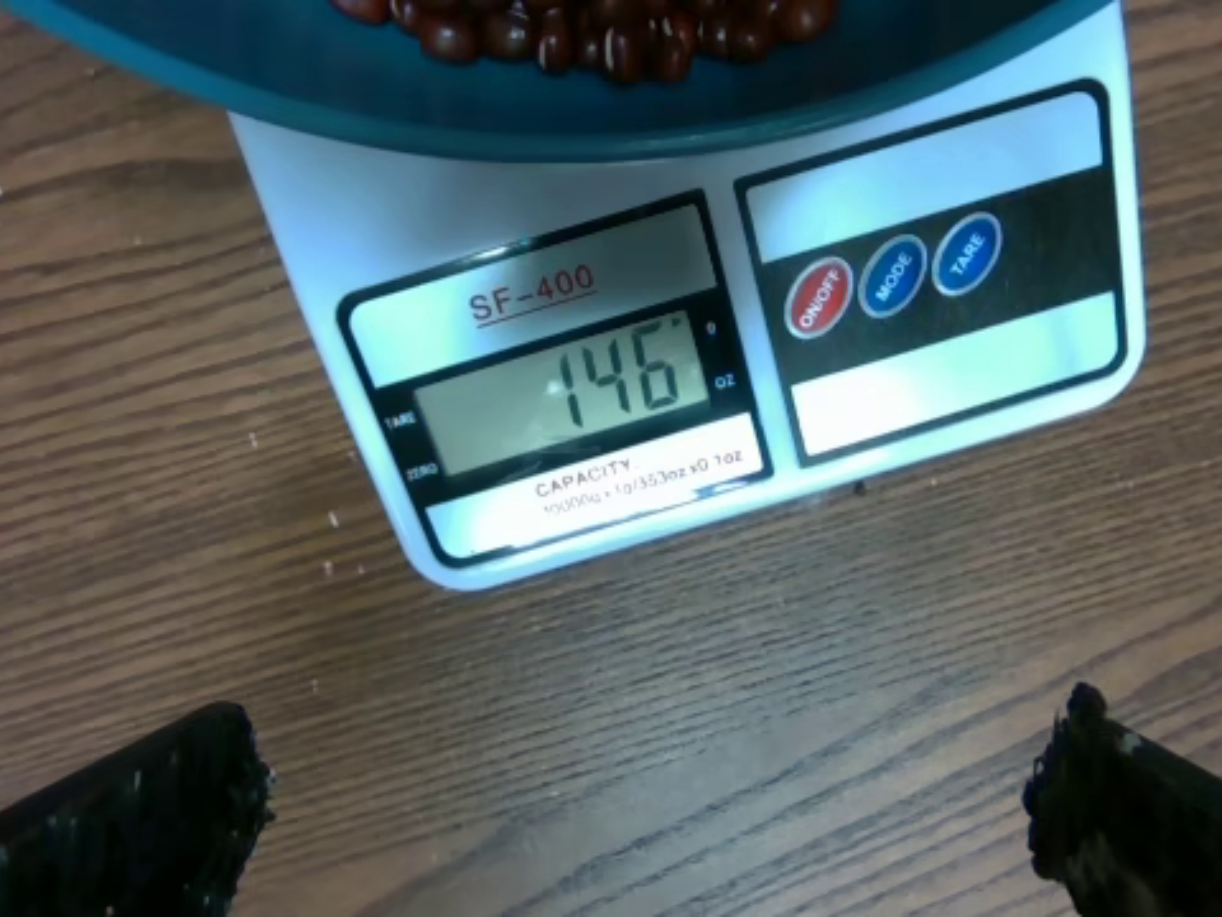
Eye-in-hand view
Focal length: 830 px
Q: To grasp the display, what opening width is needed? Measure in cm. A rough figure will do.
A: 2 cm
